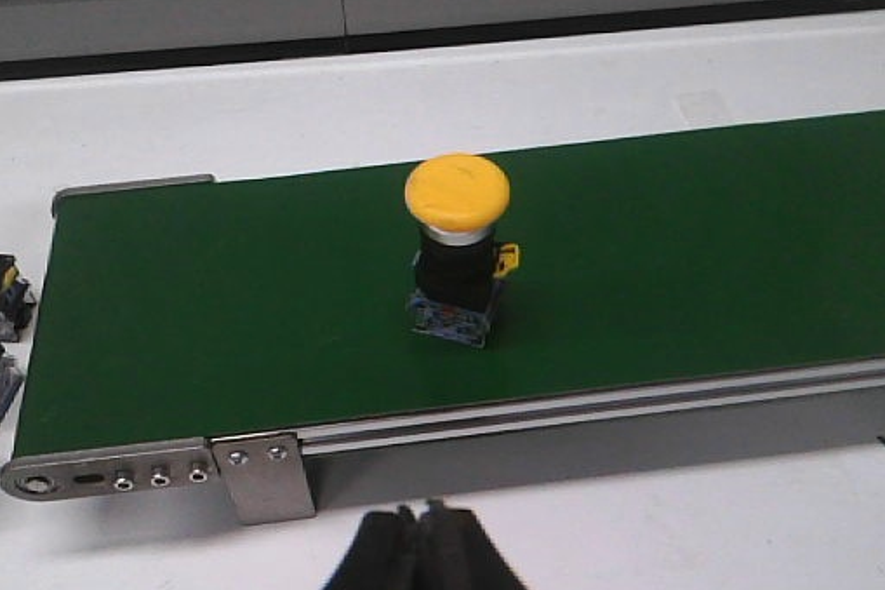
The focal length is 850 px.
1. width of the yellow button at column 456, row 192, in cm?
3.7cm
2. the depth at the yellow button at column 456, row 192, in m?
0.307m
